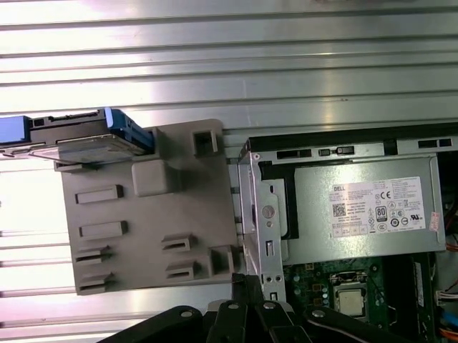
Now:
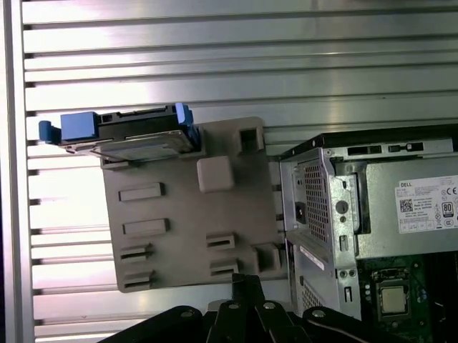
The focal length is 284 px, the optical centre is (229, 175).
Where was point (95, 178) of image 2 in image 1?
[54, 180]
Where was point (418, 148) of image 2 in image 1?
[349, 152]
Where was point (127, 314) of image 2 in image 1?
[85, 317]
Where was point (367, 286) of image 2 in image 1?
[324, 290]
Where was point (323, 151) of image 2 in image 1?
[251, 155]
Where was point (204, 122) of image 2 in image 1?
[163, 124]
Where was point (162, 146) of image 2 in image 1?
[107, 150]
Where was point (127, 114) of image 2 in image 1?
[59, 118]
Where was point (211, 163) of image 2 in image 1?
[145, 167]
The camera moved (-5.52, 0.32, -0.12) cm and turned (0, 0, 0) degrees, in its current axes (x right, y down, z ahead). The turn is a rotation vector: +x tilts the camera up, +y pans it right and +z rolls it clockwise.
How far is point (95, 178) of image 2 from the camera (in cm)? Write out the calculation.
In image 1: (54, 180)
Lens distortion: small
Corrected for the turn = (54, 180) rotated by (0, 0, 0) degrees = (54, 180)
Parallax in x = 54 - 95 = -41 px
Pixels from centre = 54 - 229 = -175 px
Depth = (focal length × move right - pixels from centre × move ahead) / parallax = (284 × (-5.52) - (-175) × (-0.12)) / (-41) = (-1567.68 - 21) / (-41) = -1588.68 / (-41) = 38.7 cm
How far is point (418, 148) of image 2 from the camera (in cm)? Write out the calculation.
In image 1: (349, 152)
Lens distortion: small
Corrected for the turn = (349, 152) rotated by (0, 0, 0) degrees = (349, 152)
Parallax in x = 349 - 418 = -69 px
Pixels from centre = 349 - 229 = 120 px
Depth = (focal length × move right - pixels from centre × move ahead) / parallax = (284 × (-5.52) - 120 × (-0.12)) / (-69) = (-1567.68 - (-14.4)) / (-69) = -1553.28 / (-69) = 22.5 cm
